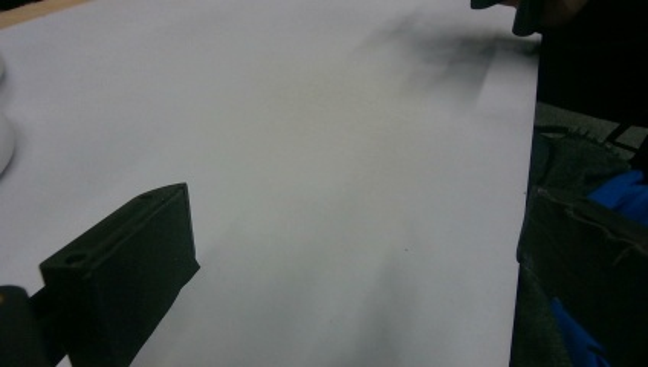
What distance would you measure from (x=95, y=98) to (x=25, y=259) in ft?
0.491

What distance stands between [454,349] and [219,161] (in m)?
0.181

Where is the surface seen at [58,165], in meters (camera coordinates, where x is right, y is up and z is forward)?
(-0.176, 0.012, 0.218)

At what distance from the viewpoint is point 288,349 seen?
153 mm

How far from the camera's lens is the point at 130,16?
380mm

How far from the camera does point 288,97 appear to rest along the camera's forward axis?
0.291m

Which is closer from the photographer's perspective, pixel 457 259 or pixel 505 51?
pixel 457 259

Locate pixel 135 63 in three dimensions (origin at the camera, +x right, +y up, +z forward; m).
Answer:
(-0.179, 0.114, 0.312)

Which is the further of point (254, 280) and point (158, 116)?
point (158, 116)

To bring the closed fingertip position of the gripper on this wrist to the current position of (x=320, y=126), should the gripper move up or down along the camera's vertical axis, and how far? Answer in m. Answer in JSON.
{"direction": "up", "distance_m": 0.054}

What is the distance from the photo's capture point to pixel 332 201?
0.215 metres

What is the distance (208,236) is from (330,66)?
218 mm

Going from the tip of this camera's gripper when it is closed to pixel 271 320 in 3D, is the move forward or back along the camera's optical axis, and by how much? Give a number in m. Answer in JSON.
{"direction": "forward", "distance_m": 0.047}

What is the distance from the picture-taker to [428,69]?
1.124 feet

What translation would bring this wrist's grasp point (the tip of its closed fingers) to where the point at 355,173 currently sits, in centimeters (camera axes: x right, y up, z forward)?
(1.2, 1.5, 11.9)

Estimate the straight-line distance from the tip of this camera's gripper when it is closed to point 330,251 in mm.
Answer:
82

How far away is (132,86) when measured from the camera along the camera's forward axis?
0.286 m

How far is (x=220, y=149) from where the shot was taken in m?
0.240

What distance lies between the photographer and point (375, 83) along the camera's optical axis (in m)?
0.317

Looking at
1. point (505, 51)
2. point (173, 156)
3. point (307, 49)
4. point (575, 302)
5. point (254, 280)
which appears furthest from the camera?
point (505, 51)

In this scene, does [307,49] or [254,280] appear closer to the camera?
[254,280]

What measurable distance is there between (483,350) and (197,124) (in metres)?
0.237

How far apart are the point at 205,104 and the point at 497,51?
329mm

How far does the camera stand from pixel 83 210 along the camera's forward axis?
196mm

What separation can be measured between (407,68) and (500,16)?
233 millimetres

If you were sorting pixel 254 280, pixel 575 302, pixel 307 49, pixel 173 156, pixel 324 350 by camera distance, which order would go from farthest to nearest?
pixel 307 49 → pixel 173 156 → pixel 254 280 → pixel 324 350 → pixel 575 302

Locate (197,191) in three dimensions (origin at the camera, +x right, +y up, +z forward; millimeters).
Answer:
(-81, -5, 212)
